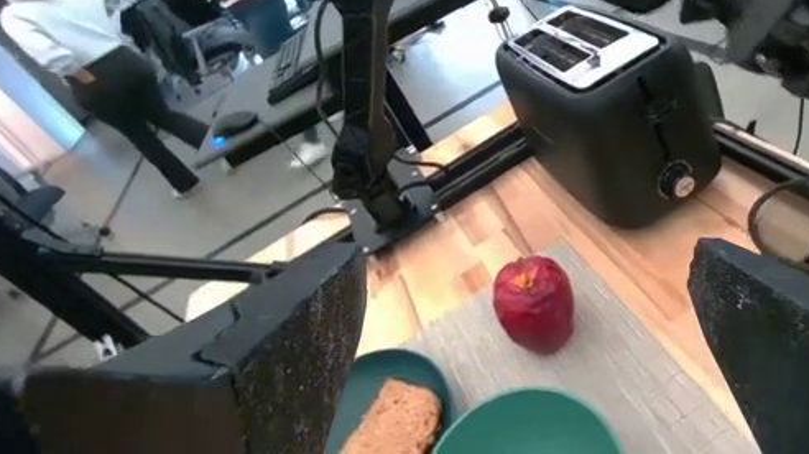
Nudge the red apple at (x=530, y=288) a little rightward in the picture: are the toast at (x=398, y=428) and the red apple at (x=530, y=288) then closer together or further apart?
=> Further apart.
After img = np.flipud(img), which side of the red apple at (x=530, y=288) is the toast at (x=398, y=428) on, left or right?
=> Left.
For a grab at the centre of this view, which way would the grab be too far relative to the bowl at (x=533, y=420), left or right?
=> Left.
